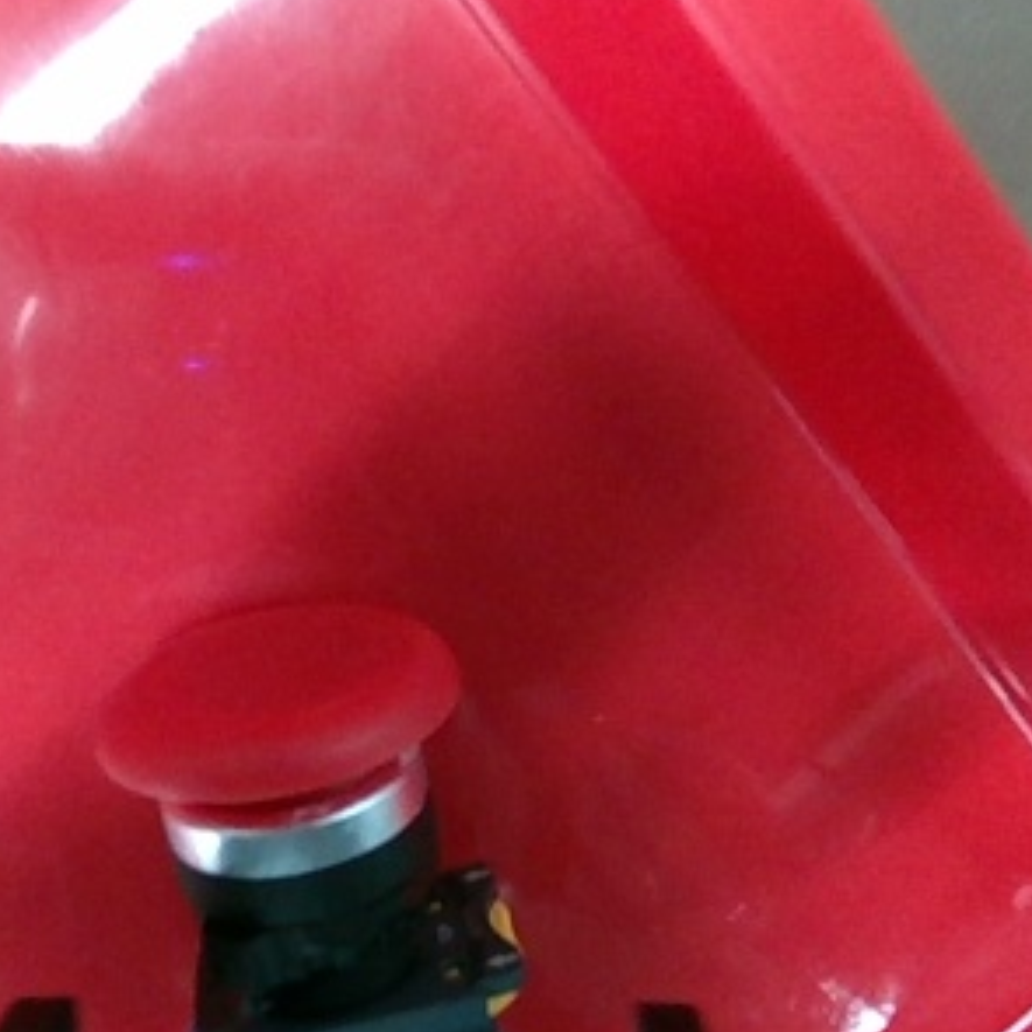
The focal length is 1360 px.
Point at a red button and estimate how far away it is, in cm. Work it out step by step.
Position in the image: (278, 701)
Edge pixels: (98, 728), (455, 677)
Span in the image = √((455 - 98)² + (728 - 677)²) = 361 px
Physical span ≈ 4.0 cm
Distance = focal length × physical span / span in the image = 1360 × 4.0 / 361 = 15.1 cm
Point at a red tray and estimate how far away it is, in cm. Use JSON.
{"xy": [155, 166], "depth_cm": 14.8}
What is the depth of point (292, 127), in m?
0.149
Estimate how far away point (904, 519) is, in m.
0.166
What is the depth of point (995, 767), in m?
0.181
